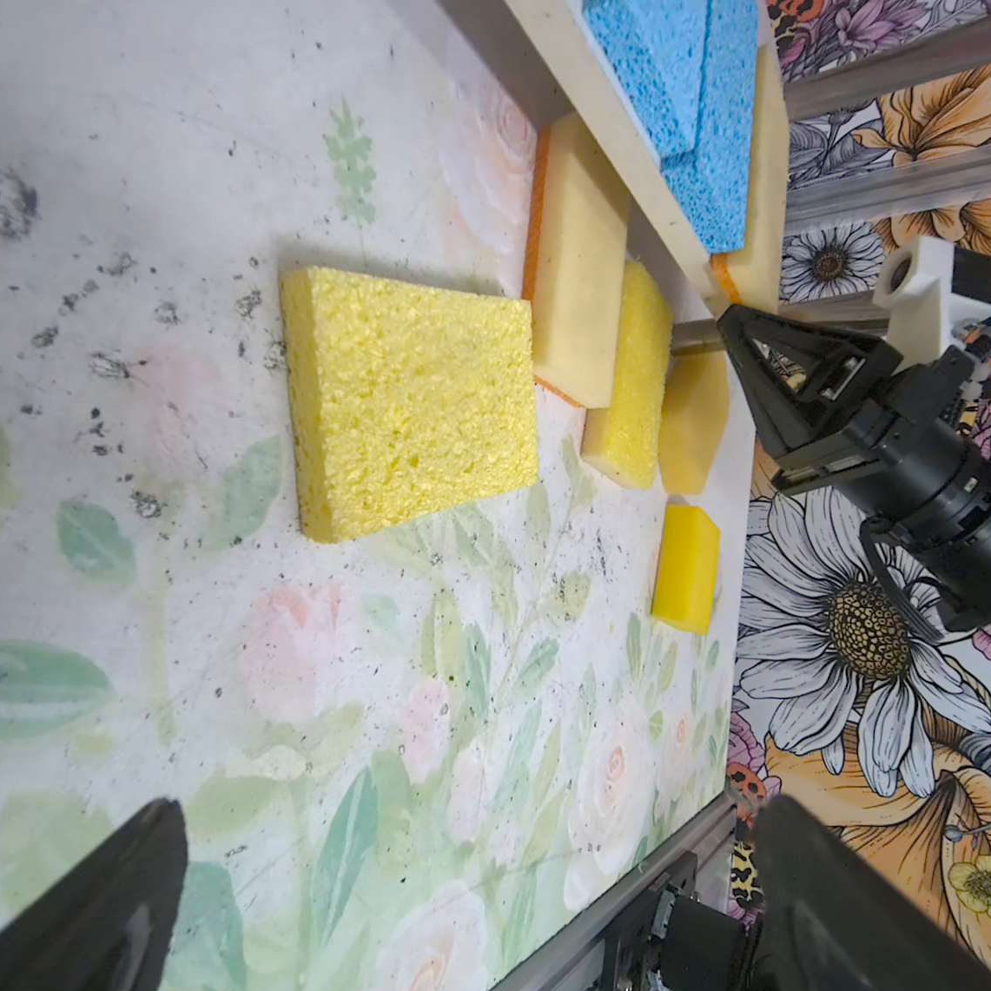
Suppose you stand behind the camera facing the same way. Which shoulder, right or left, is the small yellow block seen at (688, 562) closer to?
Right.

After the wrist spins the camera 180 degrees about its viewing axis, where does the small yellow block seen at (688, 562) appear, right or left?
Left.

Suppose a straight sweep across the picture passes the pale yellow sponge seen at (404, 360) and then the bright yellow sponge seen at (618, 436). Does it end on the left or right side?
Right.

